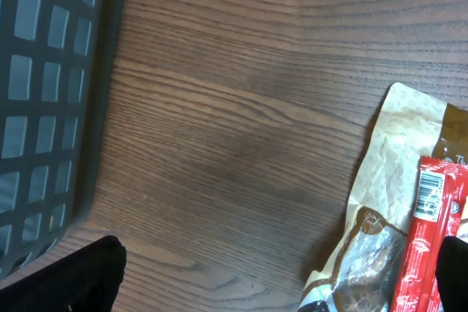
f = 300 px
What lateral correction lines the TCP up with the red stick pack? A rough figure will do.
116 millimeters to the right
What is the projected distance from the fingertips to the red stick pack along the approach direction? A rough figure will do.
about 100 millimeters
